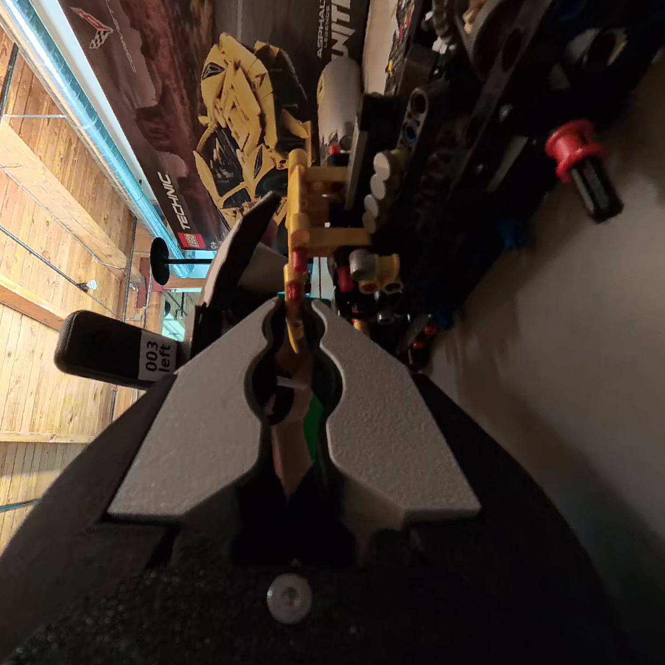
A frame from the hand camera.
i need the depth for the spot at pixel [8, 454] approximately 319.0 centimeters
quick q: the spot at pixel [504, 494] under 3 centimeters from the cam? no
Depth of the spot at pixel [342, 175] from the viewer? approximately 14.8 centimeters
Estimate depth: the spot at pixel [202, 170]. approximately 46.7 centimeters
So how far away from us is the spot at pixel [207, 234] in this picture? approximately 58.7 centimeters
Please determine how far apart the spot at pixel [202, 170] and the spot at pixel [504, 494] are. approximately 50.4 centimeters
